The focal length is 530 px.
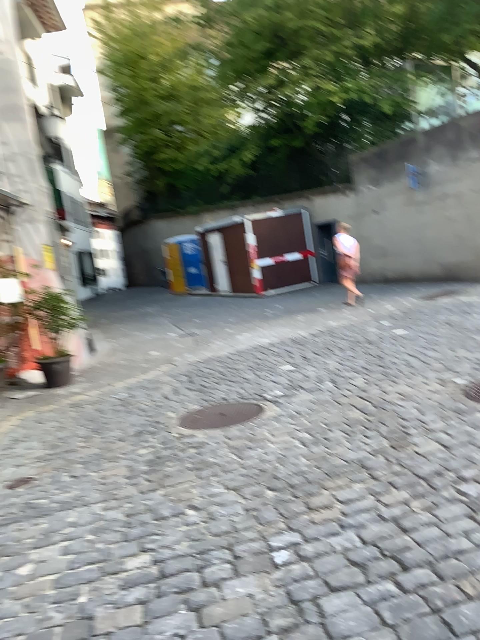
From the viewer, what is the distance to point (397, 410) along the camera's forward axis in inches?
148

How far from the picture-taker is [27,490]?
3.38m

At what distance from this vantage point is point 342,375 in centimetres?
496

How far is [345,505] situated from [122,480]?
1.44 m

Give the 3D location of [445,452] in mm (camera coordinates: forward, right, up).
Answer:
(2955, 1147, -776)

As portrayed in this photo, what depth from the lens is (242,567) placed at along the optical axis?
219cm

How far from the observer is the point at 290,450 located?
3.39 m

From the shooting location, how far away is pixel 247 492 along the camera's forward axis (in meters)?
2.88

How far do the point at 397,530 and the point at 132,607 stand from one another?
1.13m

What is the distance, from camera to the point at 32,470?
12.3ft

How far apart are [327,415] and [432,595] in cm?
207

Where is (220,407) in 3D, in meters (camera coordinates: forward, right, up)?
(4.52, -0.16, -0.80)

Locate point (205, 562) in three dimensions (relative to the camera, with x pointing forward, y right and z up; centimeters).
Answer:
(226, -14, -106)

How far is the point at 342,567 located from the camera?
2086 millimetres

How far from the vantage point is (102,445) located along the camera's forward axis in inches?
160

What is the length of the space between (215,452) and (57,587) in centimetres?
144
